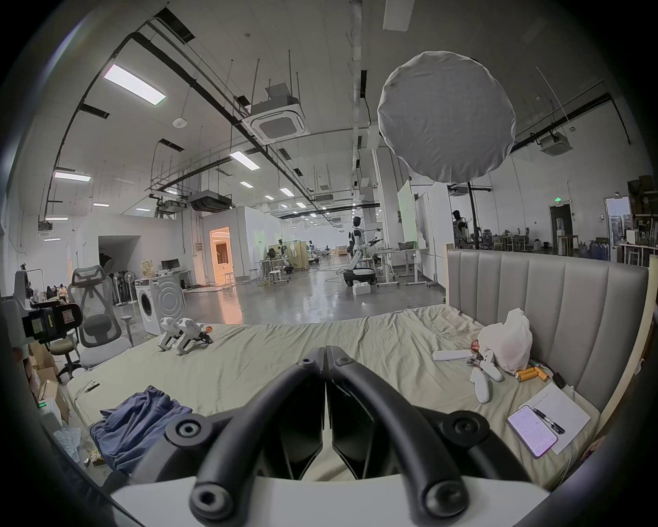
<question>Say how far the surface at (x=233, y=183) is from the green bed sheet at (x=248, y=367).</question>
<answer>Around 27.8 feet.</answer>
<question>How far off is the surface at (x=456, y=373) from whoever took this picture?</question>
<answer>Looks like 1.6 feet.</answer>
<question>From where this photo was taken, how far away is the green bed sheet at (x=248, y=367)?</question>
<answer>2.3 feet or so.</answer>
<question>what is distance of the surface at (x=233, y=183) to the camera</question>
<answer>Close to 23.7 feet.</answer>
